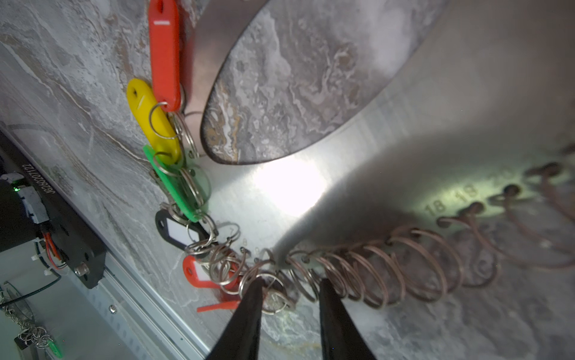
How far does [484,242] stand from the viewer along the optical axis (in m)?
0.070

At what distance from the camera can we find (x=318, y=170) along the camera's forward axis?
87mm

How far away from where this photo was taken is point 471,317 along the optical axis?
0.079 meters

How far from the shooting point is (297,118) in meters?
0.084

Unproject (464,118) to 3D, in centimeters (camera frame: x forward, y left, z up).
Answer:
(6.3, -5.5, 1.7)

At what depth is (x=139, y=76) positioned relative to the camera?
0.372 feet

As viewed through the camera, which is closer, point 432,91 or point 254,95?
point 432,91

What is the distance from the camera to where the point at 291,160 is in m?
0.090

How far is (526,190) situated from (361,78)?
0.199 ft

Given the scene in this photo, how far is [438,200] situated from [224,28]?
0.347 feet

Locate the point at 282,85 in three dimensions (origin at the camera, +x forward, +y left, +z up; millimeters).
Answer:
(83, 3, 34)

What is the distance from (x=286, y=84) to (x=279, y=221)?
6.0 centimetres

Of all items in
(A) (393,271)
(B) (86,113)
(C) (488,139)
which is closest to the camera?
(C) (488,139)

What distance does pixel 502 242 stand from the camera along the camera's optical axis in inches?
2.68

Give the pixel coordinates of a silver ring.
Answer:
[273,296]

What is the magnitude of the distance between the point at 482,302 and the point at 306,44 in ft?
0.366

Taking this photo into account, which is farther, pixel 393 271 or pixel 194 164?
pixel 194 164

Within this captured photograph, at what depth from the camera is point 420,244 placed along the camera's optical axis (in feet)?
0.258
